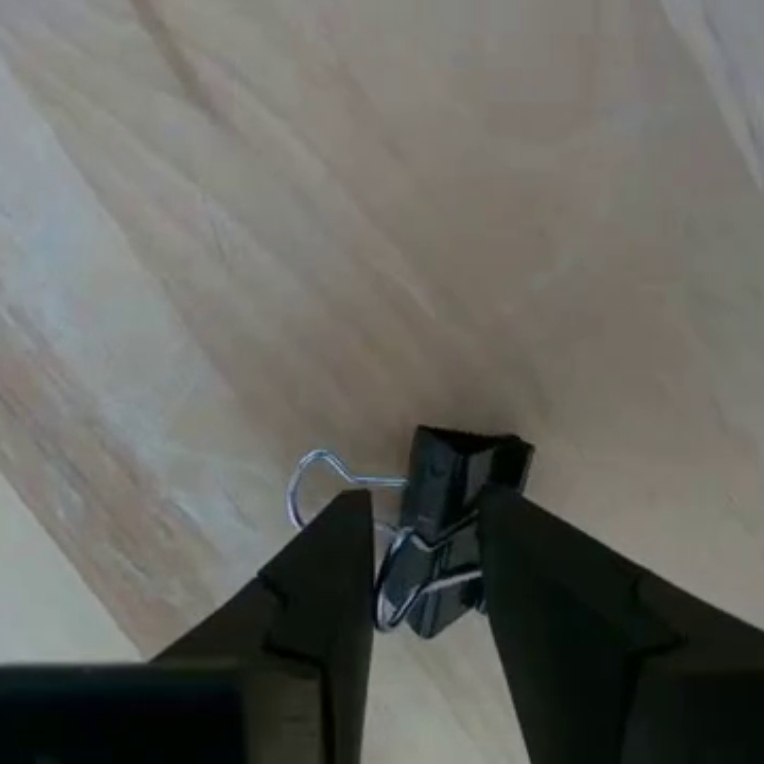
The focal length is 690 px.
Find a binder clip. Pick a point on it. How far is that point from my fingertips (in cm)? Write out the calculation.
Where the fingertips would meet: at (419, 509), depth: about 11.0 cm
Binder clip: at (427, 582), depth: about 11.6 cm
Forward = object depth - fingertip depth = 11.6 - 11.0 = 0.6 cm
Right of the fingertips: about 0.2 cm
Down from the fingertips: about 1.3 cm
Distance = sqrt(forward^2 + right^2 + down^2) = sqrt(0.6^2 + 0.2^2 + 1.3^2) = 1.4 cm
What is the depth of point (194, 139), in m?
0.113
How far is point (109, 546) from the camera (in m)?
0.130
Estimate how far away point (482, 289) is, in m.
0.115
